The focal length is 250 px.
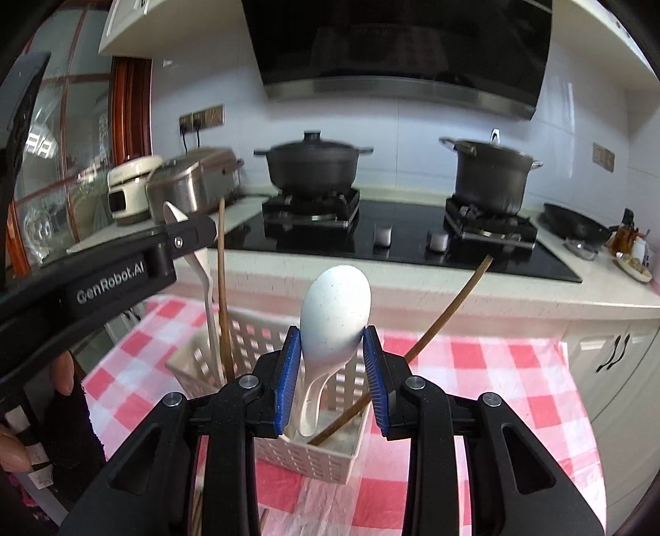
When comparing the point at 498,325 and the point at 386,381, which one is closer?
the point at 386,381

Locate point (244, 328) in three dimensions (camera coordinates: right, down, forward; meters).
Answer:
(-0.080, 0.051, 0.222)

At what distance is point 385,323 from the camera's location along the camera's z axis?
0.401 m

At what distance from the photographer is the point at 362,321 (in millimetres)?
125

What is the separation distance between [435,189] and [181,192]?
83.4 centimetres

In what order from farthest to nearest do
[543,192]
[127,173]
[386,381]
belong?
[543,192]
[127,173]
[386,381]

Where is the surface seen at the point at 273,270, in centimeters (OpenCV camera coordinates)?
(-9.3, -0.3, 39.9)

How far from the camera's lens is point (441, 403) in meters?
0.064

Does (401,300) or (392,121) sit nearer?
(401,300)

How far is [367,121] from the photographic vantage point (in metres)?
0.762

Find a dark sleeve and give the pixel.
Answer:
(70, 433)

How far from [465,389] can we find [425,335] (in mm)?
216

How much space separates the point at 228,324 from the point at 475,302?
1.086 ft

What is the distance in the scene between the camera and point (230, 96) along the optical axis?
786 millimetres

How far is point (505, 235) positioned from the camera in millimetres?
489

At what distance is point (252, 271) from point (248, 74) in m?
0.861

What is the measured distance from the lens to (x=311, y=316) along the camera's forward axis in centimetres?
12.3

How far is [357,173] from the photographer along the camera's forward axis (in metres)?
0.860
